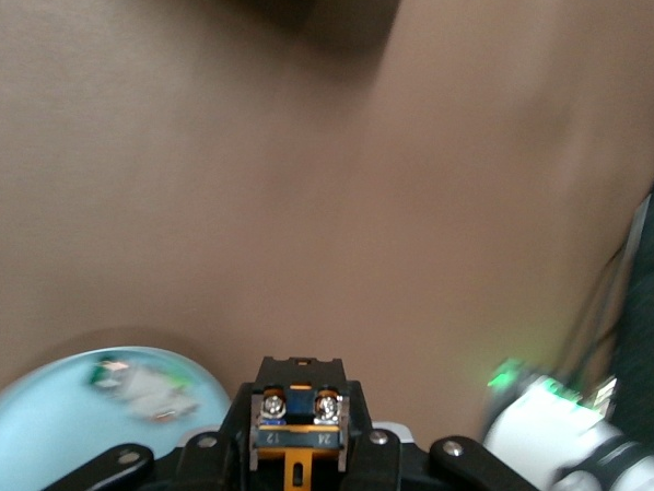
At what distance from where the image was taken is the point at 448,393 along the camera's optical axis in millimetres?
508

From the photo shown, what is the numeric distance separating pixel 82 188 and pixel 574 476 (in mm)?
562

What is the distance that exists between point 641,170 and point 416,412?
0.55 metres

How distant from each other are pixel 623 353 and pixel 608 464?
0.30m

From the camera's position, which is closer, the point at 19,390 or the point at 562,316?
the point at 19,390

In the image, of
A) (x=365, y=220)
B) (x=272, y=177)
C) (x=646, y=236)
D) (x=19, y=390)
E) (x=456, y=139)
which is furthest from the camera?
(x=646, y=236)

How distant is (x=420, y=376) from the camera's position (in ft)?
1.58

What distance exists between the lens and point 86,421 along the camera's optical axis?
0.32 meters

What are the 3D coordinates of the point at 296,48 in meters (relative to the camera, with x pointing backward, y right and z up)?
(-0.380, -0.027, 0.177)

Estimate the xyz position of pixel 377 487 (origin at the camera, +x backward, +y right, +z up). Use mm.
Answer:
(-89, 11, -51)

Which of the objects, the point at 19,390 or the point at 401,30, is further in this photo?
the point at 401,30

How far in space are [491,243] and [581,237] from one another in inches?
7.51

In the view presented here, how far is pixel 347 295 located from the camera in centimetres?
42.6

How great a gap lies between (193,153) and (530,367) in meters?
0.52

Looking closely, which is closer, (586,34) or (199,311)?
(199,311)

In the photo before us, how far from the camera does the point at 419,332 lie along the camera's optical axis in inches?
18.77

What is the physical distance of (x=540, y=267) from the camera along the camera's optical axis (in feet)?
1.87

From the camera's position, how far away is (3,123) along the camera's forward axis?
28.4cm

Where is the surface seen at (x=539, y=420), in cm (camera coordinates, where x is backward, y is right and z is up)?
(-53.4, 27.1, -22.3)

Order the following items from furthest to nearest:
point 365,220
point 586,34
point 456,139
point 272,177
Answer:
point 586,34 > point 456,139 > point 365,220 > point 272,177

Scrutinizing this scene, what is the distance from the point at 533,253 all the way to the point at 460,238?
0.14 meters

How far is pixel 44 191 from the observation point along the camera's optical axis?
298mm

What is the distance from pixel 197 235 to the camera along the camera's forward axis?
351mm
